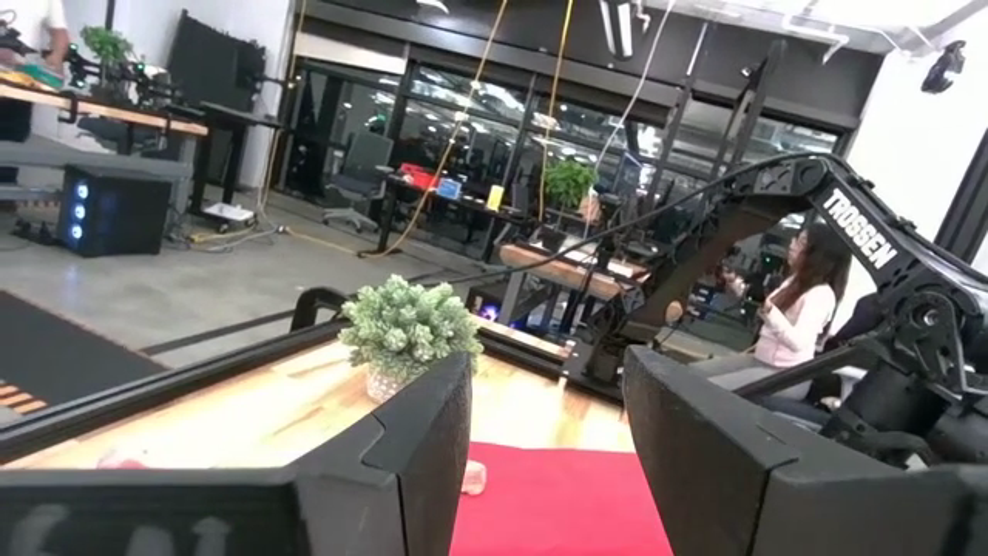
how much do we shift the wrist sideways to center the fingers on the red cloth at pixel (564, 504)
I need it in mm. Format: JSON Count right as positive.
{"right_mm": 50}
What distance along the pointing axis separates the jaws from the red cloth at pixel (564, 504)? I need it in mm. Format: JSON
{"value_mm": 273}
